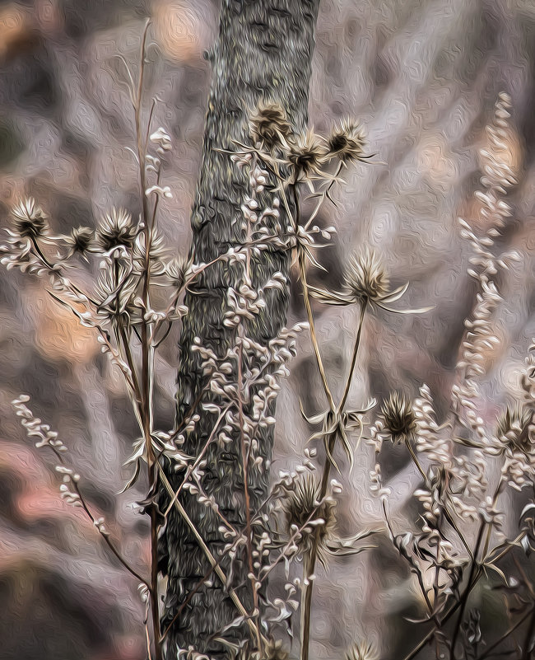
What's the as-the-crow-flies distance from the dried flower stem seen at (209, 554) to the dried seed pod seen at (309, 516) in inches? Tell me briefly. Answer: Best guess: 1.6 inches.
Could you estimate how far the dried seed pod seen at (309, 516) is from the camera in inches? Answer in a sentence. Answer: That's 14.9 inches.
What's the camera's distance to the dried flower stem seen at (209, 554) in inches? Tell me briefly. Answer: 15.3 inches.
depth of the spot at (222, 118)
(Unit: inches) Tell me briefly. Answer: Close to 17.5 inches.
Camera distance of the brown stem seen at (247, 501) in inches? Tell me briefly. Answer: 15.0 inches.
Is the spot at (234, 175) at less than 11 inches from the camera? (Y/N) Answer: N
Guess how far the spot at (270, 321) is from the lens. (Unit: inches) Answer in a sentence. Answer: It's 17.1 inches away.
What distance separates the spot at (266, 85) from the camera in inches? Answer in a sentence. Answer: It's about 17.4 inches away.
